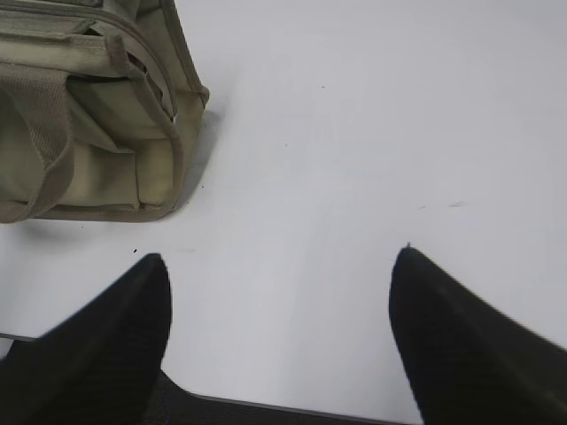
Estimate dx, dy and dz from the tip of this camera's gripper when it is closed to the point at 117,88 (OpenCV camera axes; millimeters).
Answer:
(-115, -99, 180)

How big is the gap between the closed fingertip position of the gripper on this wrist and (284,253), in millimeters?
262

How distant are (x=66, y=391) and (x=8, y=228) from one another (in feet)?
1.358

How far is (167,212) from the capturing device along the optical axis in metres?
0.411

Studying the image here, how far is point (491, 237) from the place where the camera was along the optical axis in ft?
1.250

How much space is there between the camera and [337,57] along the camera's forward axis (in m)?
0.529

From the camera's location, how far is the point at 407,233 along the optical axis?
0.388 metres

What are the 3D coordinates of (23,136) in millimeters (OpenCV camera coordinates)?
(-201, -46, 336)

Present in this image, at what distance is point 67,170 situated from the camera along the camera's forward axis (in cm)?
32.3

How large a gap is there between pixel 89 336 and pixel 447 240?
1.151 feet

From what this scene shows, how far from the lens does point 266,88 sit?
50.4cm

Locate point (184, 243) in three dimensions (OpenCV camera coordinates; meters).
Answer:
(-0.091, 0.043, 0.393)

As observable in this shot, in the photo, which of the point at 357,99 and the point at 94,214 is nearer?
the point at 94,214

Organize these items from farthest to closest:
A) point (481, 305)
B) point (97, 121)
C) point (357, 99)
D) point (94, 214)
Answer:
1. point (357, 99)
2. point (94, 214)
3. point (97, 121)
4. point (481, 305)

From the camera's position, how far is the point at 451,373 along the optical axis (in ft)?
0.278

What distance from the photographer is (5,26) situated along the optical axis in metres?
0.285

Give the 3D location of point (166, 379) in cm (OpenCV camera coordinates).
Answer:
(-8.9, 13.7, 32.7)

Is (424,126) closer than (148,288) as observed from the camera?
No

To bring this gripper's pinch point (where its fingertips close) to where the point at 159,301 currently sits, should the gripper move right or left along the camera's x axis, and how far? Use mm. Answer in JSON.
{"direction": "left", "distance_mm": 31}

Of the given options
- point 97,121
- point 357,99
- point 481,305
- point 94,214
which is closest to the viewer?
point 481,305

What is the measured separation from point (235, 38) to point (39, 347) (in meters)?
0.535

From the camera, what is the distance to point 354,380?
320 millimetres

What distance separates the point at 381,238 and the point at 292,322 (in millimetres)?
109

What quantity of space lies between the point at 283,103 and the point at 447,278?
1.343 feet

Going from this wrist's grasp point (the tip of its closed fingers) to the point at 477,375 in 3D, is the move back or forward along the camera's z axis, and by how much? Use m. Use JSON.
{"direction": "back", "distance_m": 0.048}

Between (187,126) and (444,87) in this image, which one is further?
(444,87)
